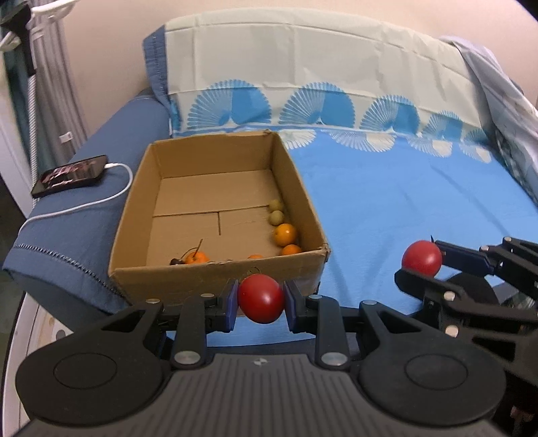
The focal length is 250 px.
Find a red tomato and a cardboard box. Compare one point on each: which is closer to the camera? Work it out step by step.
Red tomato: pixel (260, 296), depth: about 12.5 cm
Cardboard box: pixel (208, 187), depth: about 54.4 cm
Comparison: 12.5 < 54.4
Closer: red tomato
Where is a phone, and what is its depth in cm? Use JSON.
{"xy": [86, 172], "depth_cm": 34.6}
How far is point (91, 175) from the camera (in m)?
0.340
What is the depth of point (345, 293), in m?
0.392
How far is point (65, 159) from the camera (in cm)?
68.8
